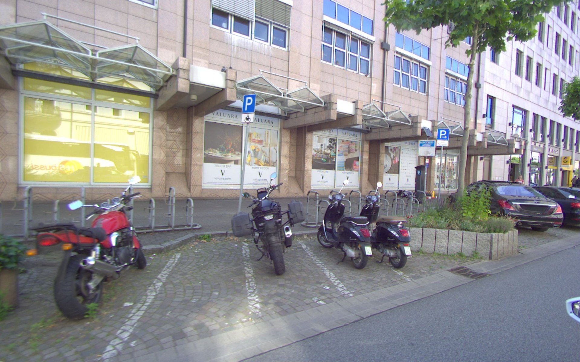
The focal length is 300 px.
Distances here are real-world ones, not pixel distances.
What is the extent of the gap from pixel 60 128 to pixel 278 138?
802cm

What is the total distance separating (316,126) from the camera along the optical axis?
539 inches

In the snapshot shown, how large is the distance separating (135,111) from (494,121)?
27841 mm

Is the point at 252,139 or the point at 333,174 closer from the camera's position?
the point at 252,139

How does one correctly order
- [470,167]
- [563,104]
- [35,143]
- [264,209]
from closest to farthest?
[264,209] < [35,143] < [563,104] < [470,167]

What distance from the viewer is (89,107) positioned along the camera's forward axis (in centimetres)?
970

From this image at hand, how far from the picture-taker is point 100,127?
1041 centimetres

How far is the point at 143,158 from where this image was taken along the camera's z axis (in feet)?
36.9

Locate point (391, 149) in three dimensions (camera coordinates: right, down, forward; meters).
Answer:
(6.12, -2.00, 18.42)

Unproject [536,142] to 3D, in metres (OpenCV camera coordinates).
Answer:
(25.97, -4.20, 31.70)

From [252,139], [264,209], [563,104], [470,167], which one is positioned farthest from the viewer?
[470,167]

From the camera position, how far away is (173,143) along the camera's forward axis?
1175 cm

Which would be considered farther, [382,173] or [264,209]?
[382,173]

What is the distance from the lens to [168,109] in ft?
38.0

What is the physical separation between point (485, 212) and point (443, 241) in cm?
249

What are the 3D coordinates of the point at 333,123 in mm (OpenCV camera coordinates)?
(1766, -2430, 12681)

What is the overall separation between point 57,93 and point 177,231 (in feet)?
22.3

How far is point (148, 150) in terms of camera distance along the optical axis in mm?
10752

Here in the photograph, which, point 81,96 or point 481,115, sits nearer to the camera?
point 81,96

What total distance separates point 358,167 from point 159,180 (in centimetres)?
1050

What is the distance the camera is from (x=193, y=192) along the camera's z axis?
11.6 metres

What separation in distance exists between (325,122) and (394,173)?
7761mm

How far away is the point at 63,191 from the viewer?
9281 millimetres
